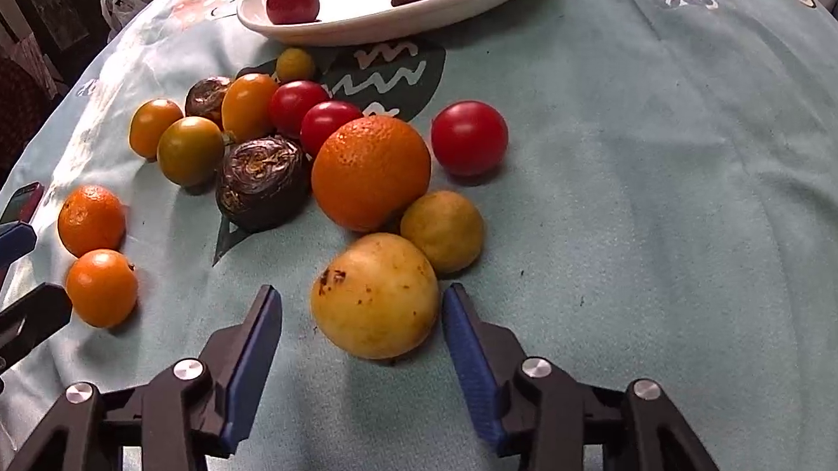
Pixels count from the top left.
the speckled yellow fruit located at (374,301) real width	4 cm
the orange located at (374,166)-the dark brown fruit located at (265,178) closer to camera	the orange
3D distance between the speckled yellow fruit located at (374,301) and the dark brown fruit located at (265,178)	8 cm
